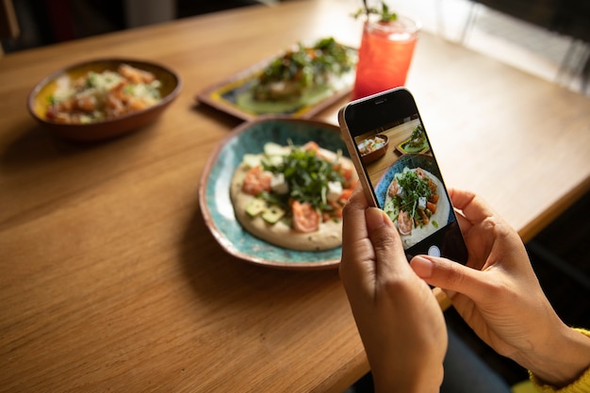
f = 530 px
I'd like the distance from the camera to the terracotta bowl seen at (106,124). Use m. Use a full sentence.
From the lens, the terracotta bowl seen at (106,124) is about 0.63 meters away.
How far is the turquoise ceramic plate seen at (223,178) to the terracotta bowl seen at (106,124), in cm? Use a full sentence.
The straight-line distance between the turquoise ceramic plate seen at (223,178) and the terracotta bowl seen at (106,124) is 16 centimeters.
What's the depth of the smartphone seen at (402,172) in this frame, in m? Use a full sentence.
In this image, the depth of the smartphone seen at (402,172) is roughly 0.44 meters.
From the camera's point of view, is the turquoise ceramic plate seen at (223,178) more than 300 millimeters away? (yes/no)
yes
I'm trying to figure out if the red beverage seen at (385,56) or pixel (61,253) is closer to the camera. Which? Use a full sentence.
In the depth comparison of the red beverage seen at (385,56) and pixel (61,253), the closer one is pixel (61,253).
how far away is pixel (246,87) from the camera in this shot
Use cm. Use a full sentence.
The camera sees pixel (246,87) at a depth of 79 centimeters.
